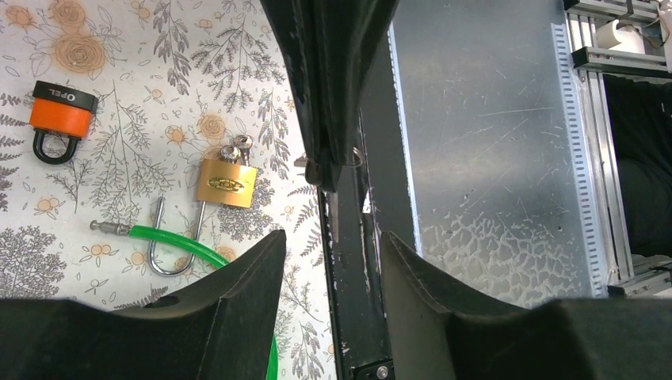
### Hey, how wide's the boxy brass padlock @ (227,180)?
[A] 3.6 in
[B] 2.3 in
B

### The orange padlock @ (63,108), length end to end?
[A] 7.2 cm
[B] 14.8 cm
A

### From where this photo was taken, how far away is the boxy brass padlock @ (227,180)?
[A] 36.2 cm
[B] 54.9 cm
A

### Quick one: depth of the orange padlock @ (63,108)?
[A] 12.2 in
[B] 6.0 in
A

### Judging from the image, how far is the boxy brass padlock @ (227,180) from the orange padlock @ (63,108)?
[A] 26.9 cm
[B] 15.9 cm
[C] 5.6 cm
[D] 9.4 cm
B

